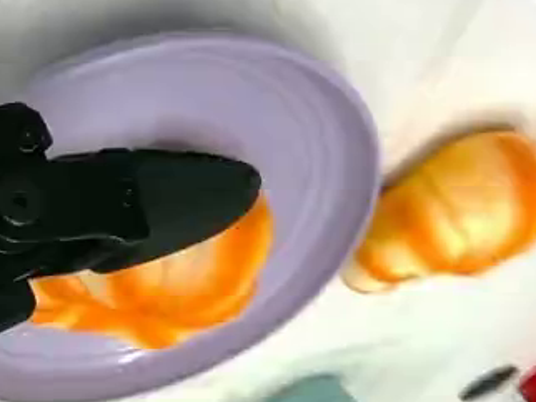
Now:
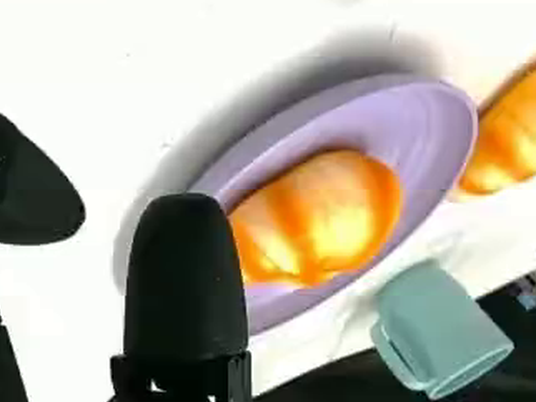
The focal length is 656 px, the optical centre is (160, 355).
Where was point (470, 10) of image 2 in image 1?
[383, 9]
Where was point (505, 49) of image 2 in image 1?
[427, 92]
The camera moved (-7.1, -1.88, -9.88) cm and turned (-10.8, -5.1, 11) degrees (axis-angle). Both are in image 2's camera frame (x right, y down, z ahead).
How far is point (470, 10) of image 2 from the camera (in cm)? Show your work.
Match in image 1: (383, 9)
Lens distortion: too large to triangulate
Depth by eye ≈ 28.9 cm
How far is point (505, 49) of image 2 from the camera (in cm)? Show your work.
Match in image 1: (427, 92)
Lens distortion: too large to triangulate
Depth by eye ≈ 32.7 cm
